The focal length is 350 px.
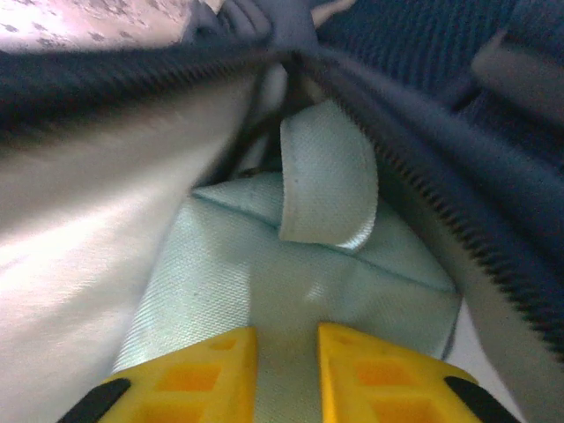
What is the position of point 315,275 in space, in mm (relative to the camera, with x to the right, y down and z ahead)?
(9, 17, 94)

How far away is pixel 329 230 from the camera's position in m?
0.090

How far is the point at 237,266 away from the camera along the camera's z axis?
9.4cm

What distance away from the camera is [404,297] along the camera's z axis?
3.74 inches

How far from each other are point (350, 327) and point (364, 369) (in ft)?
0.076

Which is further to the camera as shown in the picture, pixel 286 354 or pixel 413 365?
pixel 286 354

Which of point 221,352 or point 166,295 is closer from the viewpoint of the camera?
point 221,352

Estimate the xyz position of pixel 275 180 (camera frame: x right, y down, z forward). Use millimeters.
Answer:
(-2, -9, 99)

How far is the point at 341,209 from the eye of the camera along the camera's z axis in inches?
3.46

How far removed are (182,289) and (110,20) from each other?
0.380 meters

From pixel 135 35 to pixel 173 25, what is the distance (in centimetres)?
4.8

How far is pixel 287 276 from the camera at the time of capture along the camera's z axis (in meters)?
0.094

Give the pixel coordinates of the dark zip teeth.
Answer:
(442, 207)

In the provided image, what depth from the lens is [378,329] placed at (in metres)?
0.094

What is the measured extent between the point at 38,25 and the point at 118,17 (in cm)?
9.2

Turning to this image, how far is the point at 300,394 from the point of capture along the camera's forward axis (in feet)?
0.298

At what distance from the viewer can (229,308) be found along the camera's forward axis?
0.302 feet
